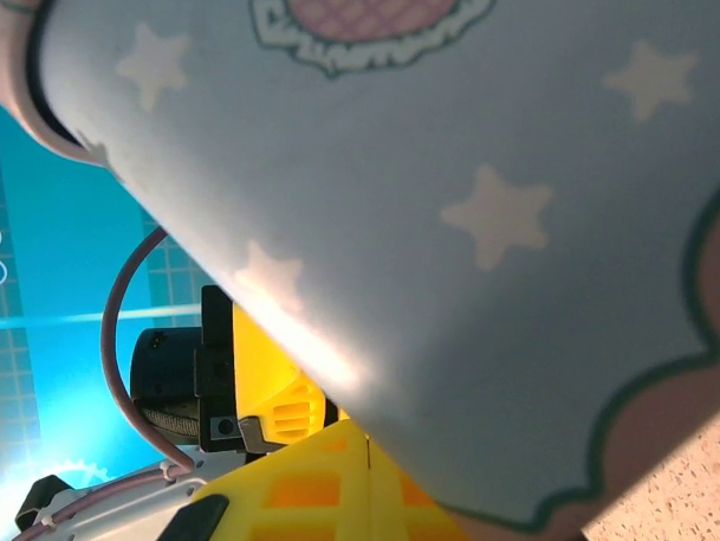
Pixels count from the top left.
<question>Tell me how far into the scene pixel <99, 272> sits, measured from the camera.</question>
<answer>70.8 cm</answer>
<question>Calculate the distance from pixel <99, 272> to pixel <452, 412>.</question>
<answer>77.8 cm</answer>
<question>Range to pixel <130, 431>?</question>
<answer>74.0 cm</answer>
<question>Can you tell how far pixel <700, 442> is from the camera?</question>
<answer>18.0 cm</answer>
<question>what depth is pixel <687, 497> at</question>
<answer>18.8 cm</answer>
